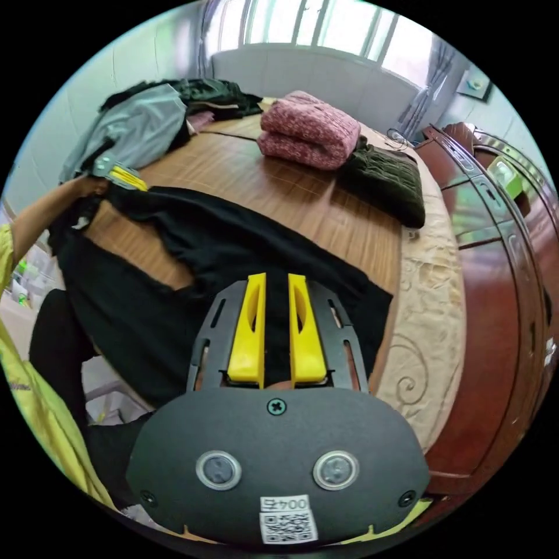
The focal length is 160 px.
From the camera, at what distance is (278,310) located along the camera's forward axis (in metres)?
0.296

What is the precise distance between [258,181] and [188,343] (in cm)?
46.3

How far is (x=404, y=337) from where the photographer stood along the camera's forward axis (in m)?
0.307

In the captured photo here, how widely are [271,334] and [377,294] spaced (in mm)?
261

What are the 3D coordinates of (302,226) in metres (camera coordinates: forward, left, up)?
(0.390, -0.053, 0.144)

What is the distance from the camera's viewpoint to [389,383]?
0.879ft

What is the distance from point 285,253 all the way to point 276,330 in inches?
6.41

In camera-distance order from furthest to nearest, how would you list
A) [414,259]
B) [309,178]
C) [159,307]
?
[309,178], [414,259], [159,307]

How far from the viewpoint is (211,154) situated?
462 mm

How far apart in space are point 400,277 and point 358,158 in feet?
1.273

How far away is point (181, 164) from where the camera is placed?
43.4cm

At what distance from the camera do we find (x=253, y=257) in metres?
0.336

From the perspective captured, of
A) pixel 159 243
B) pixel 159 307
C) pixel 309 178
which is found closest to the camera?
pixel 159 307

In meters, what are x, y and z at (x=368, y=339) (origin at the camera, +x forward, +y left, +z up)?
(0.306, -0.187, -0.117)

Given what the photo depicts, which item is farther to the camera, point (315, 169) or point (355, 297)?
point (315, 169)

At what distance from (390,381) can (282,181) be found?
60.2 cm

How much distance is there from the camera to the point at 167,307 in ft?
0.868

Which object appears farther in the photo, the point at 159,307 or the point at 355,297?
the point at 355,297

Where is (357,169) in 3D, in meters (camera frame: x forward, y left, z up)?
(0.394, -0.235, 0.353)

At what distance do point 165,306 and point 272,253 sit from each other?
0.243 metres

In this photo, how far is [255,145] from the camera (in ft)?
1.647

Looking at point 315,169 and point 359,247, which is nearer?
point 359,247

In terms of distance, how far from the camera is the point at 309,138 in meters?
0.366
